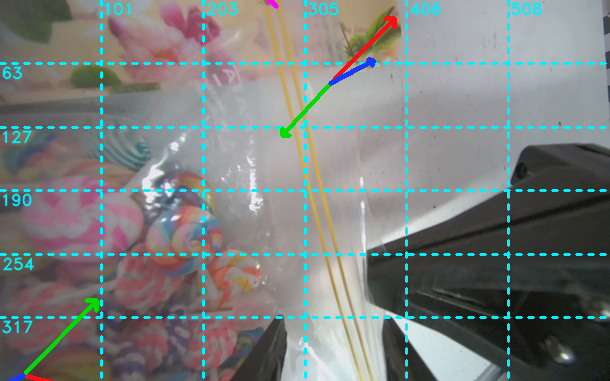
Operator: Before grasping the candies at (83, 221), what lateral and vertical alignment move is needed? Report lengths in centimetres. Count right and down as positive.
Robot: -8.4, -4.6
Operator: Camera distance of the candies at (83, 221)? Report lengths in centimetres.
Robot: 7.7
